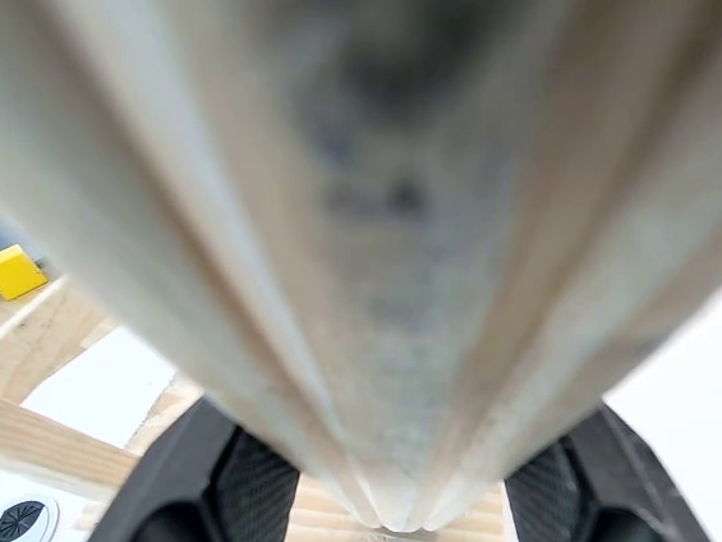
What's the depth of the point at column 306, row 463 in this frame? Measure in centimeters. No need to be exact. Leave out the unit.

7

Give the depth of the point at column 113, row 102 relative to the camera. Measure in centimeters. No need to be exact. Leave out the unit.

5

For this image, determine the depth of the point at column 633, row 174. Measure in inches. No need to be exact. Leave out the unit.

2

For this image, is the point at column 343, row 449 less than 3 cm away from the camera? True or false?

False

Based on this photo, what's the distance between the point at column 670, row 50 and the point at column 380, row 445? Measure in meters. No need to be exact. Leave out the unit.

0.07

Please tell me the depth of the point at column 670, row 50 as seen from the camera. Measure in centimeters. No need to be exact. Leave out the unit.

4

